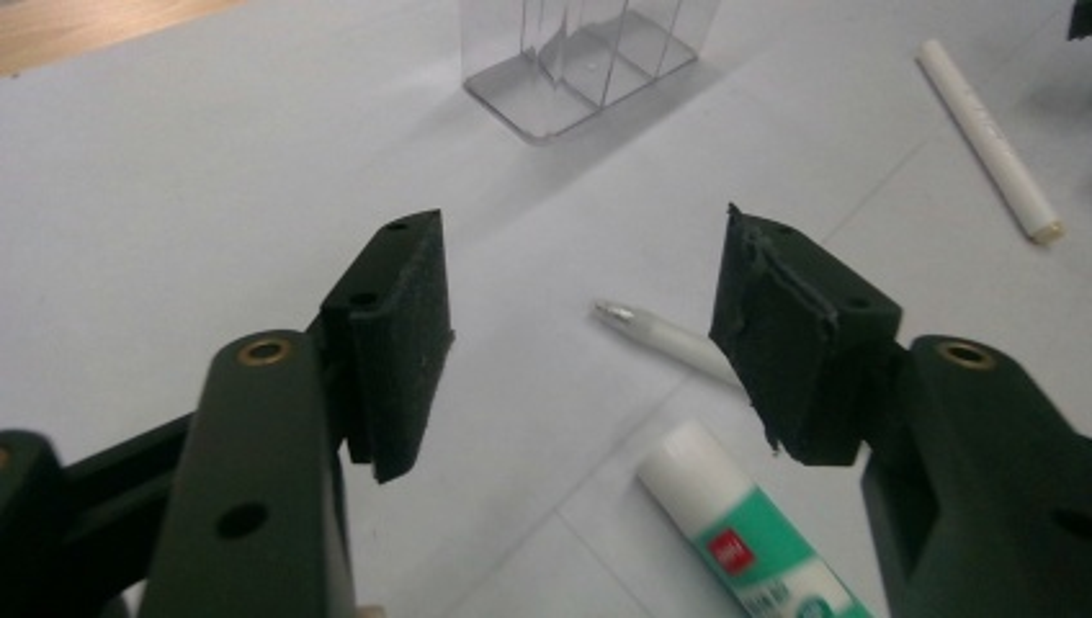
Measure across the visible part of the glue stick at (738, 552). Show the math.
Physical size ~ 2.5 cm
Edges: (714, 573), (782, 514)
Apparent size = sqrt((782 - 714)**2 + (573 - 514)**2) = 90 px
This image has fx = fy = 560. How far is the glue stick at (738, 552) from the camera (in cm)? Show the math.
Distance from the camera = focal length * physical size / apparent size = 560 * 2.5 / 90 = 15.6 cm
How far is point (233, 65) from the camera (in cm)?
26.6
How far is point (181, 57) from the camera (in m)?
0.265
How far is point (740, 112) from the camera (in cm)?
28.3
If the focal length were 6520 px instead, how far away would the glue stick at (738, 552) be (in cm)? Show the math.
Distance from the camera = focal length * physical size / apparent size = 6520 * 2.5 / 90 = 181.1 cm
